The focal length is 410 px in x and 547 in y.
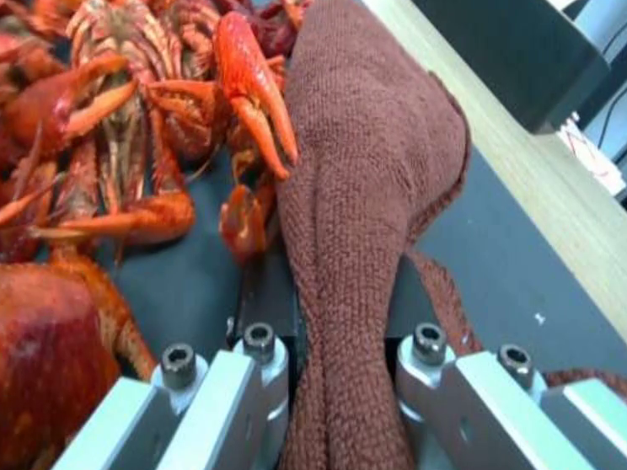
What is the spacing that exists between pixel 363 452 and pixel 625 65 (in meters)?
1.237

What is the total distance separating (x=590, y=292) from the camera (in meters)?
0.305

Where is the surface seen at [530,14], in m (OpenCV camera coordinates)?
(0.222, -0.170, 0.438)

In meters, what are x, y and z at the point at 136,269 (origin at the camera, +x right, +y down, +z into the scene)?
(-0.059, 0.008, 0.133)

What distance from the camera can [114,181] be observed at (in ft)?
0.430

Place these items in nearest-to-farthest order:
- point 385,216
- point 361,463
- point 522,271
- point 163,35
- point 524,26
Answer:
point 361,463 → point 385,216 → point 163,35 → point 522,271 → point 524,26

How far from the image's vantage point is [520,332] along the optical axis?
0.219 metres

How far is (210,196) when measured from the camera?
6.48 inches

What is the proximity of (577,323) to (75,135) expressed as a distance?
0.280 m

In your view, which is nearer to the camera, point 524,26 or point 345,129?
point 345,129

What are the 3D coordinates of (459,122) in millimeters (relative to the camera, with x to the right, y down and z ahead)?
(60, -35, 175)

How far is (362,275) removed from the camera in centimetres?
10.1

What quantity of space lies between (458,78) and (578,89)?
0.132 m

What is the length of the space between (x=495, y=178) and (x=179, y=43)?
0.248 meters

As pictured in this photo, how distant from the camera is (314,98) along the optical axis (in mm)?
134

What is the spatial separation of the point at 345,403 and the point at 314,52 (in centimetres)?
9.8

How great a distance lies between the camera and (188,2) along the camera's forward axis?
17.6 centimetres

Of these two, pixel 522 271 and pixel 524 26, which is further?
pixel 524 26

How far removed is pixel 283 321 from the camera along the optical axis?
9.5 cm

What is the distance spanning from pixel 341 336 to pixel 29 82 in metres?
0.116

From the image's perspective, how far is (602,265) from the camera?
353 millimetres

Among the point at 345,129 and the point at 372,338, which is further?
the point at 345,129

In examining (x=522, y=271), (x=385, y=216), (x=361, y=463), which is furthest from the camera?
(x=522, y=271)
